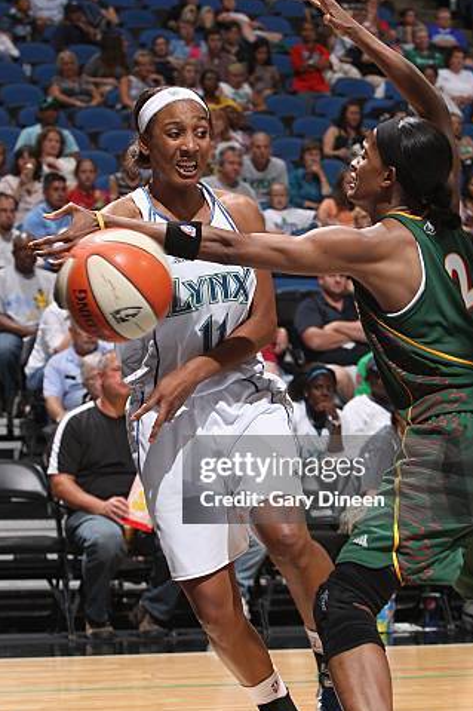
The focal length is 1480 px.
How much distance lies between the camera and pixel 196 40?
14.8m

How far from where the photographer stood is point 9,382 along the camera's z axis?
10053mm

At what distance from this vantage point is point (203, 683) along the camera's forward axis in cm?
682

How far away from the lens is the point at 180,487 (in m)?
4.40

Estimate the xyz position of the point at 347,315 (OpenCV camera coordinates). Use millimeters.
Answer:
(768, -276, 10231)

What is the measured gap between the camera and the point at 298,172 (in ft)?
41.7

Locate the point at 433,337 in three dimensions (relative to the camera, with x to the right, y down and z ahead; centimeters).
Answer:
(50, -5, 378)

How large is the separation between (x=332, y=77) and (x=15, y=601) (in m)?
8.33

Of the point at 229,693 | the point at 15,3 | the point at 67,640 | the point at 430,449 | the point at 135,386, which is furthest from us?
the point at 15,3

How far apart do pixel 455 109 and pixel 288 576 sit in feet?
36.4

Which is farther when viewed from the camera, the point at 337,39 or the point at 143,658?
the point at 337,39

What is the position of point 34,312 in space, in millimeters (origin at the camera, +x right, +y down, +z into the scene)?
(-1373, -293, 10113)

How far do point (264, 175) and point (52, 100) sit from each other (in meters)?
2.07

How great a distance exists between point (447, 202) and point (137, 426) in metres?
1.23

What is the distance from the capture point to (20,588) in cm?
894

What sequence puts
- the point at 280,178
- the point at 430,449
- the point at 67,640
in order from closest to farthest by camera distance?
the point at 430,449
the point at 67,640
the point at 280,178

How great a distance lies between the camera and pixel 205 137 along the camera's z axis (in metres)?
4.56

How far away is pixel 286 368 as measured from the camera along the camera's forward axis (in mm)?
9907

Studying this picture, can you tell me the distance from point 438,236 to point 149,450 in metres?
1.18

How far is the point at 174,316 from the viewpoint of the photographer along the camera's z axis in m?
4.48

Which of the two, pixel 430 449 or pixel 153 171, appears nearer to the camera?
pixel 430 449

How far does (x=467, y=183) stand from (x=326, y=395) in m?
4.28

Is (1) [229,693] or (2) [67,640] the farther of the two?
(2) [67,640]
